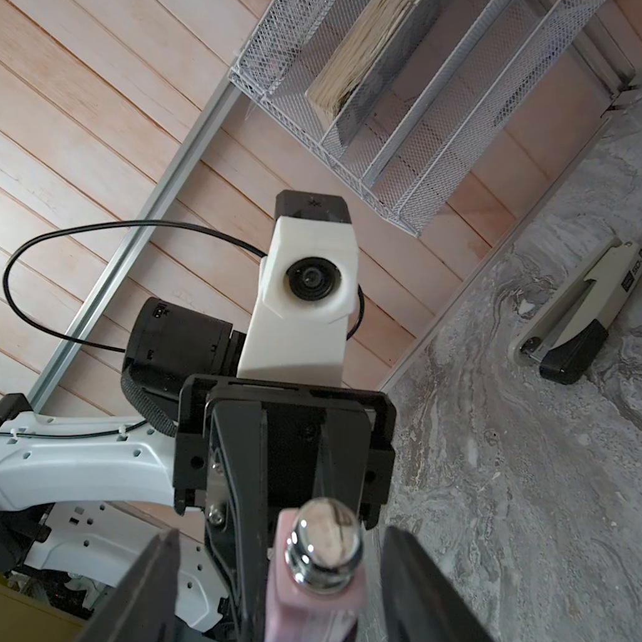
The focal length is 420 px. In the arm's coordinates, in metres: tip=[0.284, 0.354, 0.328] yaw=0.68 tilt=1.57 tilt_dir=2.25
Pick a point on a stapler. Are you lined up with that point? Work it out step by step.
Stapler: pixel (561, 340)
Where the gripper would land if it went straight down: (338, 578)
Error right in the picture ≈ 0.077 m
Error up in the picture ≈ 0.297 m
Picture right, in the arm's axes = (cos(yaw), sin(yaw)) = (cos(0.68), sin(0.68)) = (0.778, 0.629)
Picture up, in the arm's axes = (-sin(yaw), cos(yaw)) = (-0.629, 0.778)
Move = error right × picture right + error up × picture up = 0.077 × (0.778, 0.629) + 0.297 × (-0.629, 0.778) = (-0.127, 0.279) m
Goal = tip + move = (0.284, 0.354) + (-0.127, 0.279) = (0.157, 0.633) m
Length of the move = √((-0.127)² + 0.279²) = 0.307 m
Lined up (within 0.02 m)? 0.307 ≥ 0.02, so no
